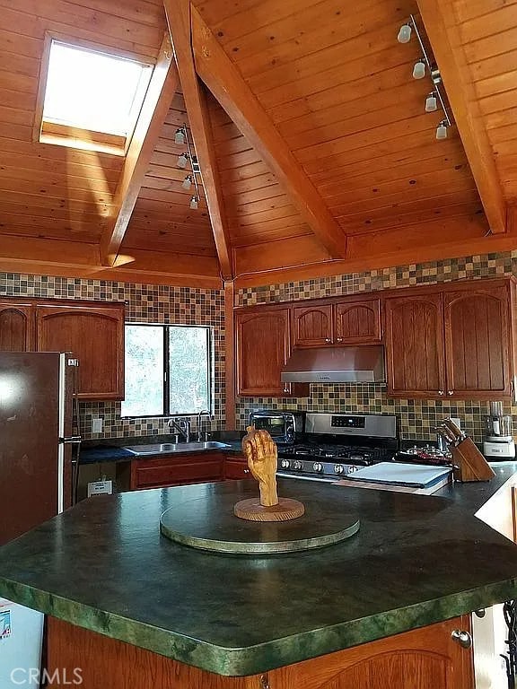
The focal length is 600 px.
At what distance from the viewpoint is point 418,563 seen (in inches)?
57.3

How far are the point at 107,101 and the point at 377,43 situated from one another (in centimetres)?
197

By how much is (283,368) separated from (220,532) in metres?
3.81

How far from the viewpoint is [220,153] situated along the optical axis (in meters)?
4.81

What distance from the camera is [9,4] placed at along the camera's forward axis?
3391 mm

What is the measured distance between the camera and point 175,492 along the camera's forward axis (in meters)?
2.40

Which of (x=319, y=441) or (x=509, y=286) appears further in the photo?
(x=319, y=441)

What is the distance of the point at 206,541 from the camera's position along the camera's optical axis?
1.58 meters

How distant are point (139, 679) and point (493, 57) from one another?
3.42 m

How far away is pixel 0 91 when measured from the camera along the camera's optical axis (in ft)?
12.6

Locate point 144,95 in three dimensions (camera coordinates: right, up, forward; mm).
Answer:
(-801, 1744, 4180)

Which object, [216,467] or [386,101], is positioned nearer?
[386,101]

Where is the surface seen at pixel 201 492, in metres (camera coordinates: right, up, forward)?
(-0.22, -0.58, 2.35)

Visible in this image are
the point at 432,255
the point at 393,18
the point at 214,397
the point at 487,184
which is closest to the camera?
the point at 393,18

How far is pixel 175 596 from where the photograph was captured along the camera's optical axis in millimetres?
1264

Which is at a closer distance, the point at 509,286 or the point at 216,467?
the point at 509,286

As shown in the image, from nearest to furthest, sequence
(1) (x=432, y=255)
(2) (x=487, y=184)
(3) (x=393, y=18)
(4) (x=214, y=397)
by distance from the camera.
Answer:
(3) (x=393, y=18) → (2) (x=487, y=184) → (1) (x=432, y=255) → (4) (x=214, y=397)

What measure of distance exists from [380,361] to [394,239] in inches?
40.6

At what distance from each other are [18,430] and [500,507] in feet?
10.3

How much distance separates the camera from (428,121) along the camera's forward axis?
3879mm

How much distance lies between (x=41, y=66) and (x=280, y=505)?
3.24 meters

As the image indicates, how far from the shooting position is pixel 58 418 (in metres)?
4.26

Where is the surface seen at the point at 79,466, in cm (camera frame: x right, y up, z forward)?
(-141, -97, 471)
